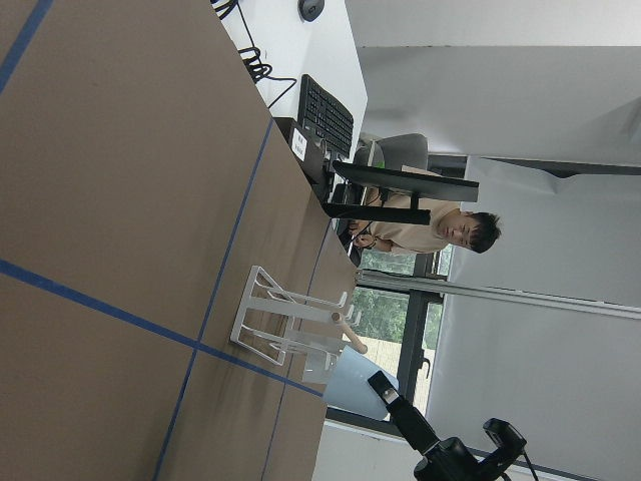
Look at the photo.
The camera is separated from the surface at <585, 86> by 86 inches.
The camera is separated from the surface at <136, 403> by 22 inches.
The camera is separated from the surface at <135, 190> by 20 inches.
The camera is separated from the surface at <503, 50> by 83 inches.
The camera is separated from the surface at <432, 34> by 87 inches.
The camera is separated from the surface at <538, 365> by 95 inches.
